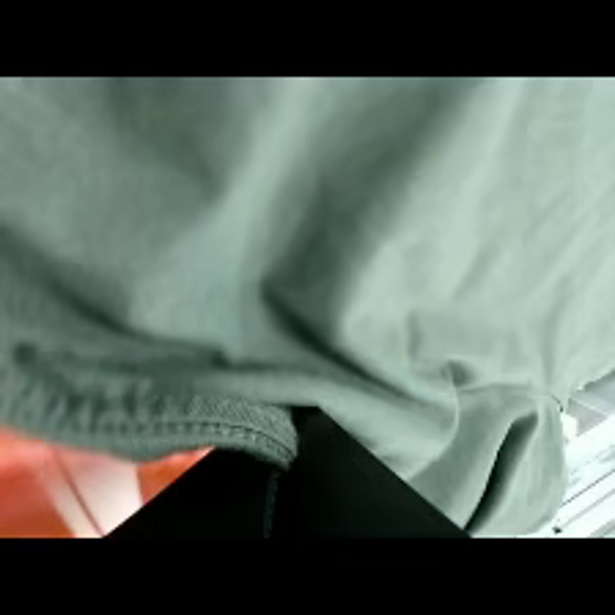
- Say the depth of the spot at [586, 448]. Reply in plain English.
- The spot at [586, 448] sits 40.8 cm from the camera.
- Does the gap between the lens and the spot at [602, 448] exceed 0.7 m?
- No
